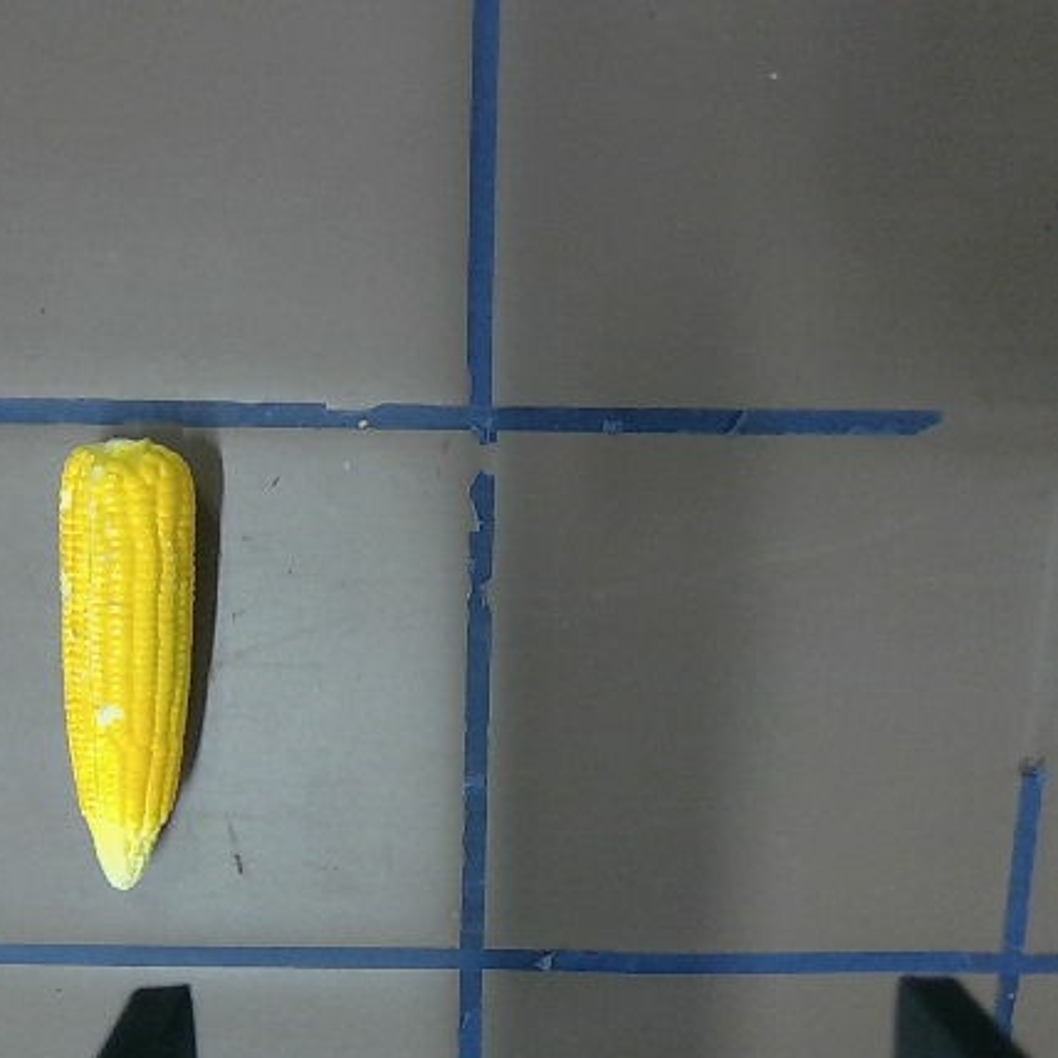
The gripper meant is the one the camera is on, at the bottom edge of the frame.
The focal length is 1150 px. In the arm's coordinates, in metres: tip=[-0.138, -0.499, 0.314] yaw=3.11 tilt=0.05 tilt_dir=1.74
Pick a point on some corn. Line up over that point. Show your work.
Corn: at (124, 488)
Spot straight below the gripper: (474, 614)
Offset right in the image: about -0.129 m
Offset up in the image: about 0.058 m
Image right, in the arm's axes = (cos(yaw), sin(yaw)) = (cos(3.11), sin(3.11)) = (-1.000, 0.032)
Image up, in the arm's axes = (-sin(yaw), cos(yaw)) = (-0.032, -1.000)
Move = offset right * image right + offset up * image up = -0.129 * (-1.000, 0.032) + 0.058 * (-0.032, -1.000) = (0.127, -0.062) m
Target = tip + move = (-0.138, -0.499) + (0.127, -0.062) = (-0.011, -0.561) m
Distance to move = sqrt(0.127^2 + (-0.062)^2) = 0.141 m
Lined up already (within 0.02 m)? 0.141 >= 0.02, so no
